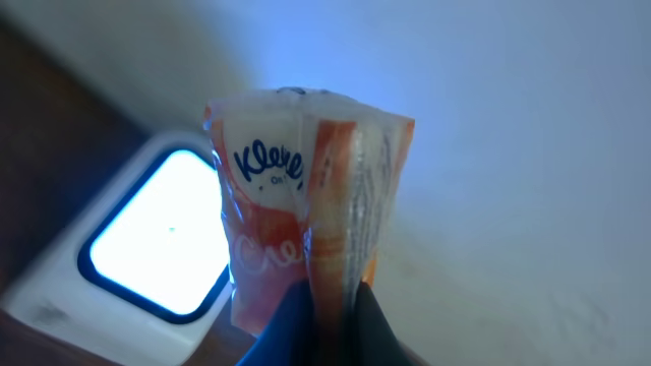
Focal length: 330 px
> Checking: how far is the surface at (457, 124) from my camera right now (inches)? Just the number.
6.5
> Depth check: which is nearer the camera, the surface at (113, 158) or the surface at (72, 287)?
surface at (72, 287)
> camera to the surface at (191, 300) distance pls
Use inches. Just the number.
7.1
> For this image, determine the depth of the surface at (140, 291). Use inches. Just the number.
6.6
